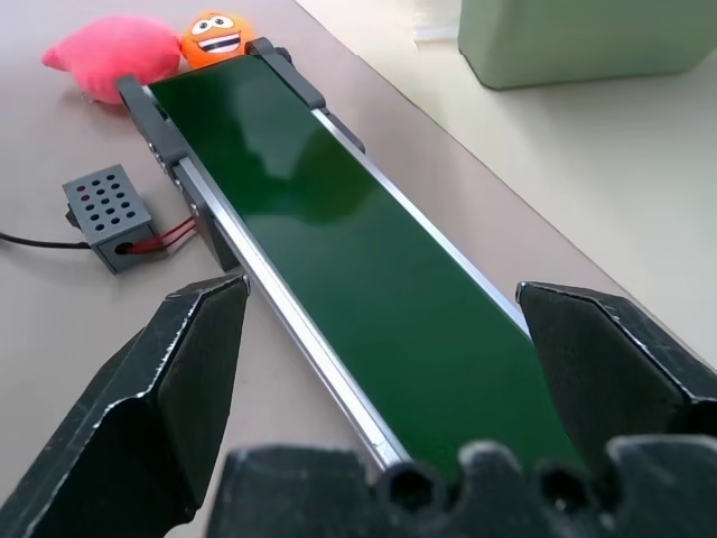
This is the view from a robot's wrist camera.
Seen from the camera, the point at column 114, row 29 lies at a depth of 33.3 centimeters.
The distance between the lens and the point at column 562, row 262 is 30.8 centimeters.
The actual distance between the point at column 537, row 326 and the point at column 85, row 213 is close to 26.7 centimeters.
